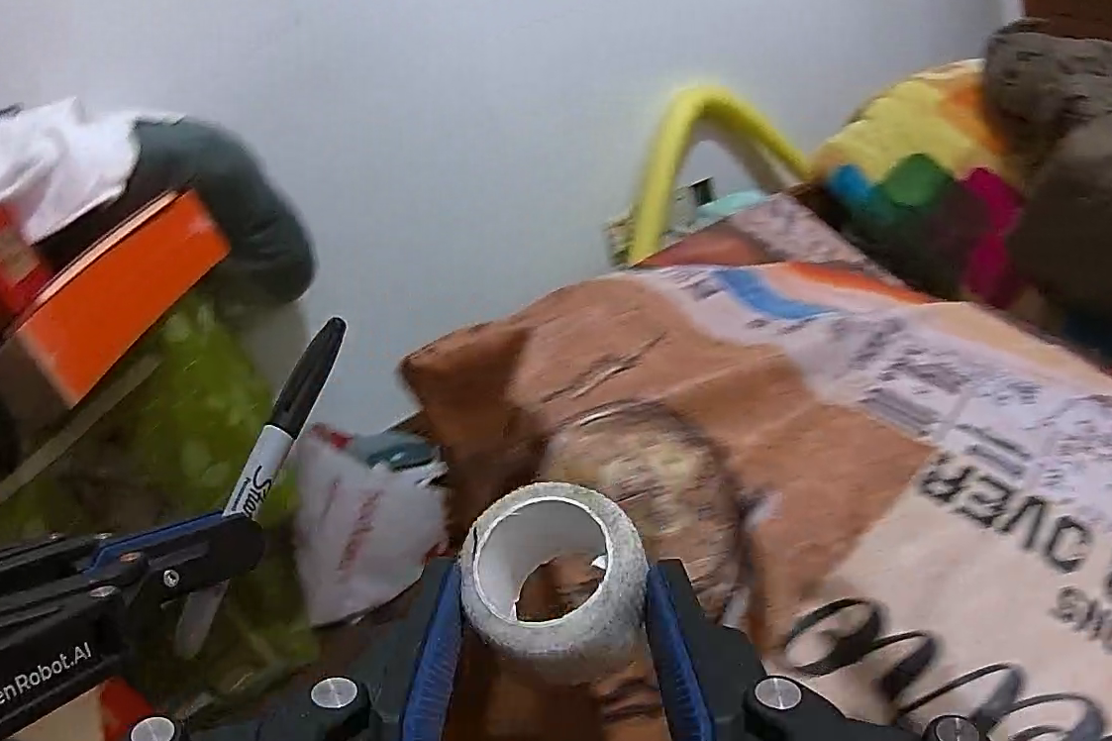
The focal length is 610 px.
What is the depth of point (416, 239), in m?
1.11
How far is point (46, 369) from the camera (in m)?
0.39
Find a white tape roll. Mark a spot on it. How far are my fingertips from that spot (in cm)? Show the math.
Where the fingertips would meet: at (551, 595), depth ≈ 12.9 cm
White tape roll: at (545, 521), depth ≈ 12.4 cm
Ahead = object depth - fingertip depth = 12.4 - 12.9 = -0.5 cm
Right of the fingertips ≈ -0.1 cm
Down from the fingertips ≈ -1.7 cm
Distance = √(ahead² + right² + down²) = √((-0.5)² + (-0.1)² + (-1.7)²) = 1.8 cm
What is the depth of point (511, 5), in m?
0.96
